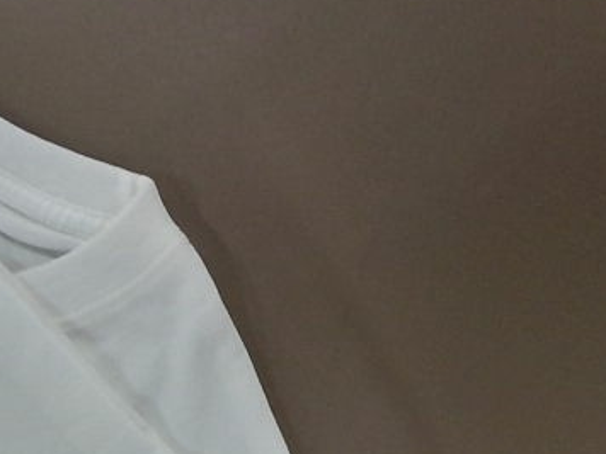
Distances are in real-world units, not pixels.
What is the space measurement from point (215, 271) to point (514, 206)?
0.104m

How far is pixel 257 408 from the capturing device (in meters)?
0.270

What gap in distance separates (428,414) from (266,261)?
7.5cm

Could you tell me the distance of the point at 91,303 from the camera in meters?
0.270

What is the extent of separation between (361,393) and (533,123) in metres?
0.109

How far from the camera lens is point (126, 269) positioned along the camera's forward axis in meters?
0.270

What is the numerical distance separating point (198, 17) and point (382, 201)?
91 millimetres

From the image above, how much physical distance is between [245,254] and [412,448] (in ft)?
0.282

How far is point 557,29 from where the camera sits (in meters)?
0.277

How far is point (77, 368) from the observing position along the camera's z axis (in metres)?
0.269

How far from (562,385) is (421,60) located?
4.70 inches

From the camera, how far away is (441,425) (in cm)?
27.2

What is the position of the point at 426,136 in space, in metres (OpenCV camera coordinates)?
(0.042, -0.031, 0.274)

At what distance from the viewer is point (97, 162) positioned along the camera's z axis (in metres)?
0.272

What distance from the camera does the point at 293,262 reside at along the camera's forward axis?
0.273 meters

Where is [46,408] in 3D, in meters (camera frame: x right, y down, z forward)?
(-0.088, 0.063, 0.268)

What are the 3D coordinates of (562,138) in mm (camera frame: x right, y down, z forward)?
(88, -30, 274)

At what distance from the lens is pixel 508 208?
0.273m
